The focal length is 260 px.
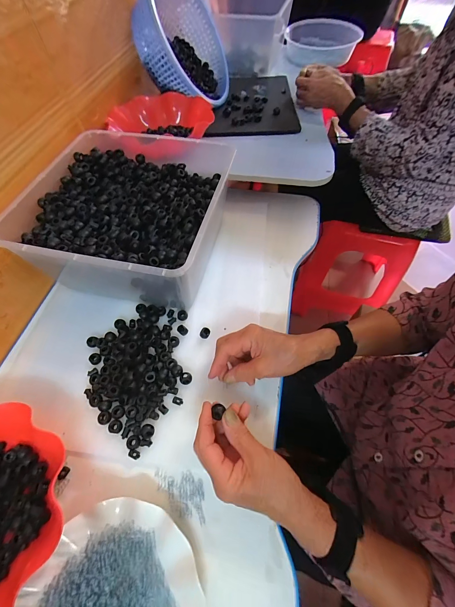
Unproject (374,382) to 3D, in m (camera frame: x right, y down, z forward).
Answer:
(0.253, 0.136, 0.451)

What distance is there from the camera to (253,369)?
0.334 metres

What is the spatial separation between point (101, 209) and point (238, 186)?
0.328 meters

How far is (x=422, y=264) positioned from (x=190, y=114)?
134.2cm

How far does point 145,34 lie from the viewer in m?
0.579

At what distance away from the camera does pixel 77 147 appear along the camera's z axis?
49.6 cm

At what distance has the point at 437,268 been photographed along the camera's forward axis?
137.4 cm

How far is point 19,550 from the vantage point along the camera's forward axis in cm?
30.1

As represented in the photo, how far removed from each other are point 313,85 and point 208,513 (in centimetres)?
88.4

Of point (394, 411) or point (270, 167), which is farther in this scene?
point (270, 167)

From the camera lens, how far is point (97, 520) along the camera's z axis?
30.3 centimetres

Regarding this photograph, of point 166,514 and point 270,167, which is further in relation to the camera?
point 270,167

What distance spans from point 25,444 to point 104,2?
38.24 inches

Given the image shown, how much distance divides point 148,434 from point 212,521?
0.126m

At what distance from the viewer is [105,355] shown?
40.1 cm

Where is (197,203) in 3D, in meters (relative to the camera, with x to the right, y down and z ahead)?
(-0.048, -0.161, 0.426)

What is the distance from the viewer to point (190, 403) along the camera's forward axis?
37.2 centimetres

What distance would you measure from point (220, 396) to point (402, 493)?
25.1cm

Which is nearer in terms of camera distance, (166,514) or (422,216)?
(166,514)

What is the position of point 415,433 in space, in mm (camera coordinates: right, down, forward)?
(223, 154, 312)

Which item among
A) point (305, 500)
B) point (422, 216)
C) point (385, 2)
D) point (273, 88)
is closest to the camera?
point (305, 500)

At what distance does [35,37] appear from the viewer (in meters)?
0.406

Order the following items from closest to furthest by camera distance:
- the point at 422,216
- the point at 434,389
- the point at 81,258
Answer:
the point at 434,389 → the point at 81,258 → the point at 422,216
